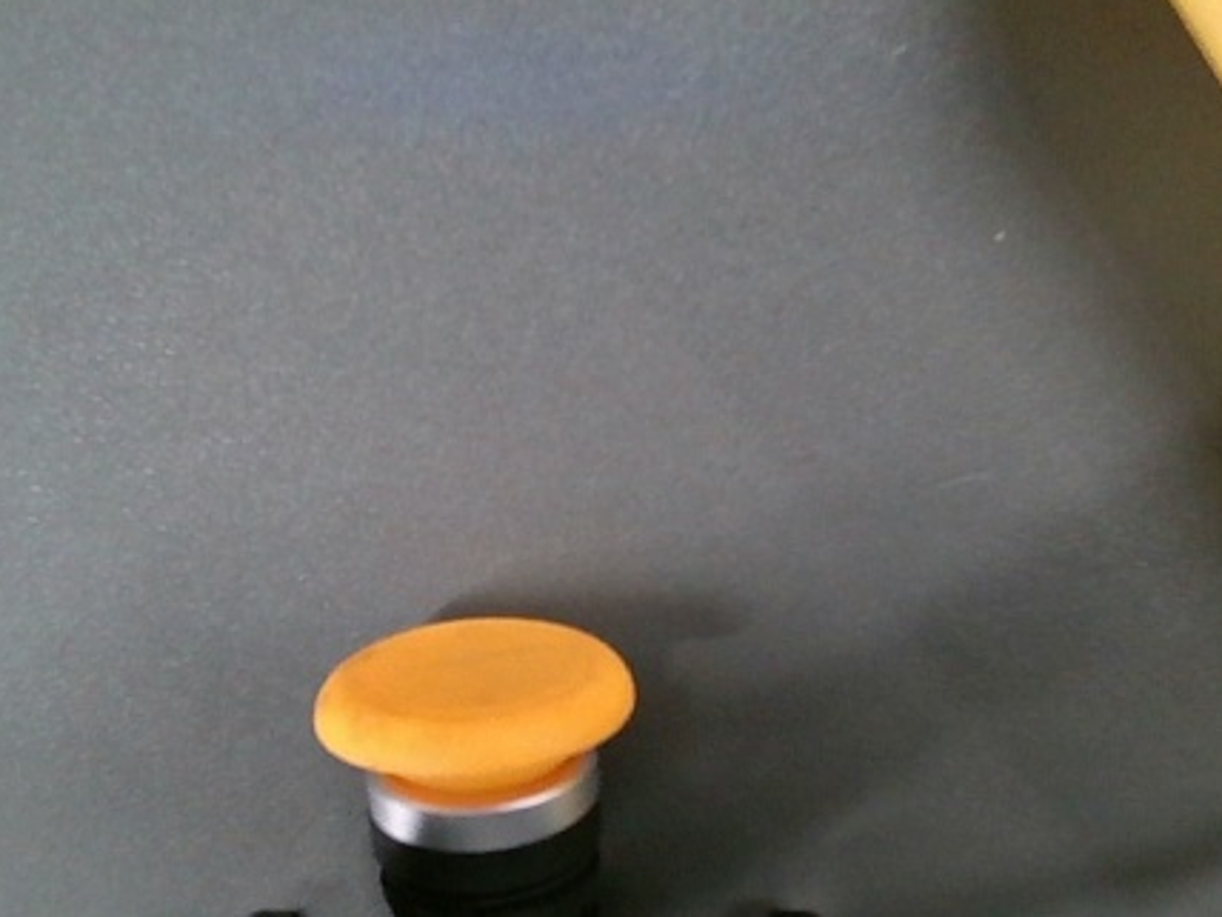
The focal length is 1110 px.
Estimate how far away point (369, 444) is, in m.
0.147
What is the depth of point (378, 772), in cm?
13.2
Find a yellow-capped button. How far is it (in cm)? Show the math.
Location: (472, 709)
Edges: (315, 709), (629, 709)
Size in the image = 629 − 315 = 314 px
True size ≈ 3.7 cm
Depth = focal length × true size ÷ size in the image = 1110 × 3.7 ÷ 314 = 13.1 cm
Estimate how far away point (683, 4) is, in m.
0.127
